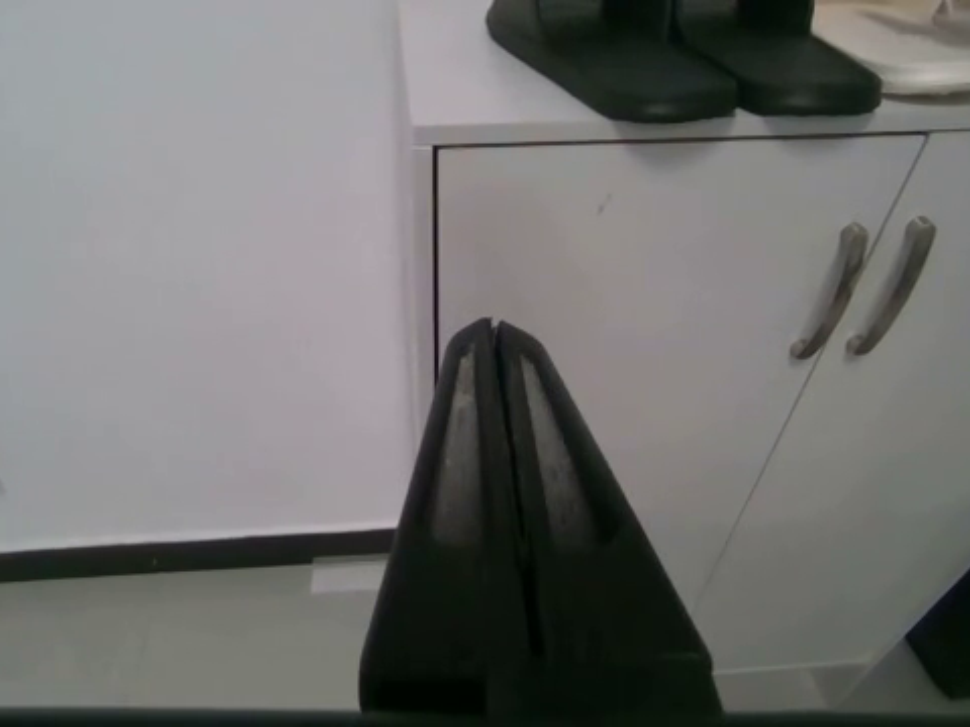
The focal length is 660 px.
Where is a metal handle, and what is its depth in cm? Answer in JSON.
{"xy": [920, 231], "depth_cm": 35.1}
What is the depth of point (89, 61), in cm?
52.6
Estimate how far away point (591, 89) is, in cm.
29.8
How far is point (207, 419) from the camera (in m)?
0.77
